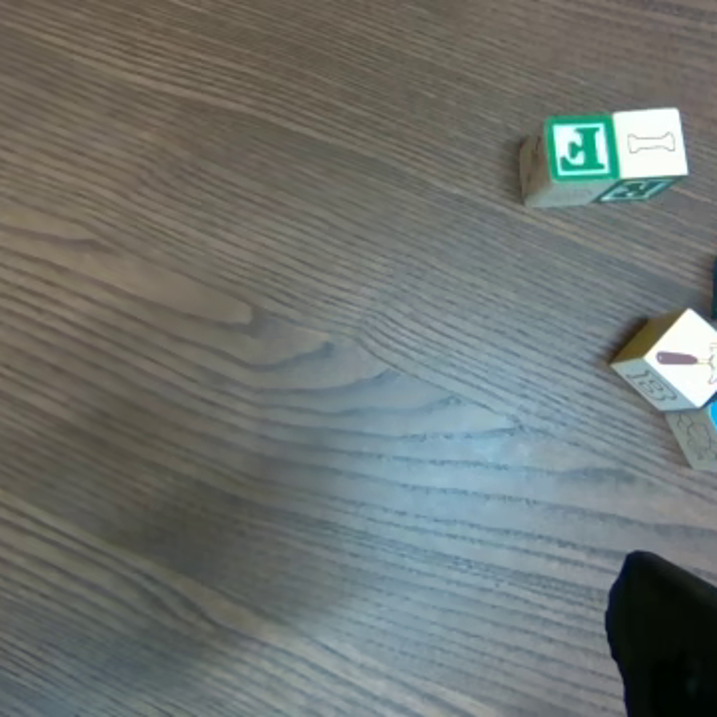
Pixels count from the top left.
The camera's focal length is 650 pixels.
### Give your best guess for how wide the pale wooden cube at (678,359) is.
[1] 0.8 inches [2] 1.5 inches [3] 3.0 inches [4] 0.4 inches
[2]

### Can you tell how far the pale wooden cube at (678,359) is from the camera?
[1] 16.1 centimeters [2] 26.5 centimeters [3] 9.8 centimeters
[2]

